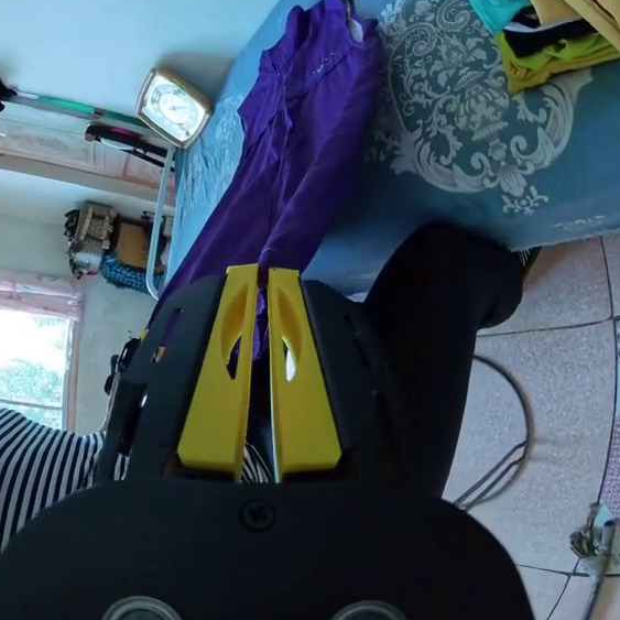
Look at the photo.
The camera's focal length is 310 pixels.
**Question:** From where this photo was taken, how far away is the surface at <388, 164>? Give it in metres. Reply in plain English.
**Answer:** I'd estimate 0.521m.

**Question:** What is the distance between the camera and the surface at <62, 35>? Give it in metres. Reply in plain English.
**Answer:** That's 0.855m.

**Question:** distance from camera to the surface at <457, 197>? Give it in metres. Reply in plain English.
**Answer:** 0.449m.

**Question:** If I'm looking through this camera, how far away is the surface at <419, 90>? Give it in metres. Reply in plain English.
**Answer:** 0.472m from the camera.

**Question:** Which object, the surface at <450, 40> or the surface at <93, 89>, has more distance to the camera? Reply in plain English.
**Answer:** My answer is the surface at <93, 89>.

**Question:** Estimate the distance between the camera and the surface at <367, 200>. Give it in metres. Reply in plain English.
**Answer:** That's 0.568m.

